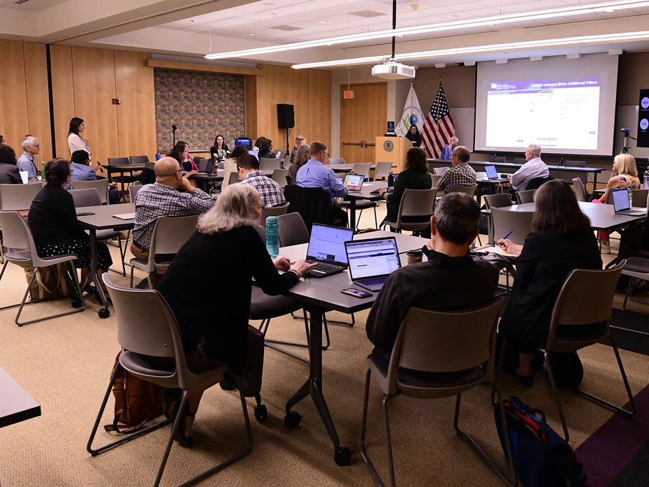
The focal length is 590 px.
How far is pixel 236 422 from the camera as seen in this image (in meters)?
3.13

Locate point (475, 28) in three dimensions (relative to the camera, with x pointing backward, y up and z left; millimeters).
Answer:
(-11335, 4098, -2891)

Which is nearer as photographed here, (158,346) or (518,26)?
(158,346)

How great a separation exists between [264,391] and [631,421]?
2028 millimetres

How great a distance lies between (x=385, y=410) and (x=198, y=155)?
41.6 ft

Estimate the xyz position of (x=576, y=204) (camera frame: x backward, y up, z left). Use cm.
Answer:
(-314, 21, -136)

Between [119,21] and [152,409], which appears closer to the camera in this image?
[152,409]

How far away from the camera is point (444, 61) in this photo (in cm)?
1344

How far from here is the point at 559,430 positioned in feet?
9.79

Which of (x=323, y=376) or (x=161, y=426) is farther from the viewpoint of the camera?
(x=323, y=376)

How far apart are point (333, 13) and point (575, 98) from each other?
5.25m

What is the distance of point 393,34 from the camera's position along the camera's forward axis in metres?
8.41

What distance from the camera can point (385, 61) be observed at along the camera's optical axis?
10.7 meters

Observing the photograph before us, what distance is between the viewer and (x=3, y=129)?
11314mm

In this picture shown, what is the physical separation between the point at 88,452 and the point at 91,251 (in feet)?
7.86

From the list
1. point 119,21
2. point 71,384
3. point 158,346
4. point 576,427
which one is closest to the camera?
point 158,346

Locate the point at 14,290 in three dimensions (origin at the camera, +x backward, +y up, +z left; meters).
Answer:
(-5.62, -0.44, 2.90)

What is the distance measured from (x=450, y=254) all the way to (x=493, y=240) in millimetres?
2971

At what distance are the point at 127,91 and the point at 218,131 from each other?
255cm

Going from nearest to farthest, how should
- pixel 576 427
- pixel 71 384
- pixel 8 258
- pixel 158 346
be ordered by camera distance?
1. pixel 158 346
2. pixel 576 427
3. pixel 71 384
4. pixel 8 258

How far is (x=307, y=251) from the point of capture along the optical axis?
3456 millimetres

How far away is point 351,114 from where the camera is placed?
53.6ft

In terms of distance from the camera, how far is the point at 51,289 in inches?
207
